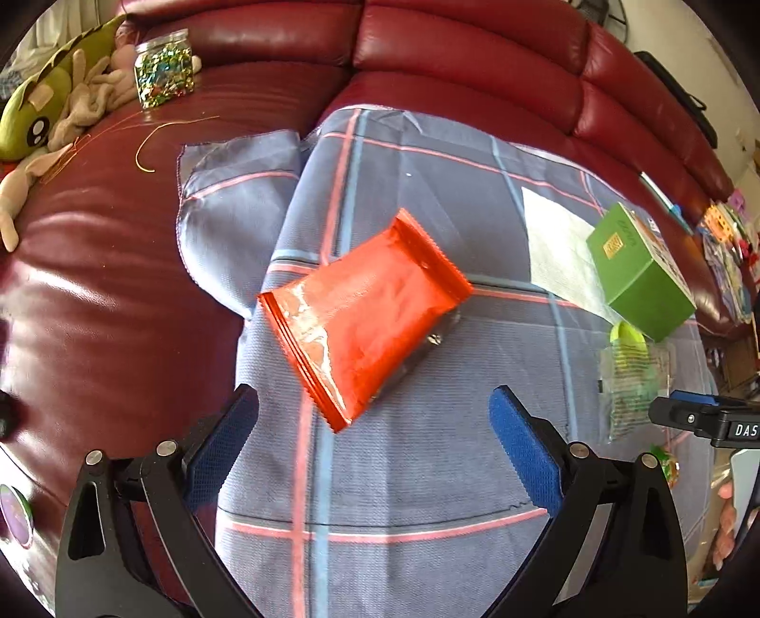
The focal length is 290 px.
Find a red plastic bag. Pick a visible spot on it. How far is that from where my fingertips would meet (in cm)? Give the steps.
Where the fingertips would meet: at (370, 385), depth ≈ 13.1 cm
Red plastic bag: at (346, 323), depth ≈ 14.3 cm
Ahead = object depth − fingertip depth = 14.3 − 13.1 = 1.2 cm
Right of the fingertips ≈ -1.2 cm
Down from the fingertips ≈ -2.8 cm
Straight-line distance = √(ahead² + right² + down²) = √(1.2² + (-1.2)² + (-2.8)²) = 3.3 cm
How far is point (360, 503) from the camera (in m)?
0.122
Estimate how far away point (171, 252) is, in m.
0.205
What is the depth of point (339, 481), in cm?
12.7
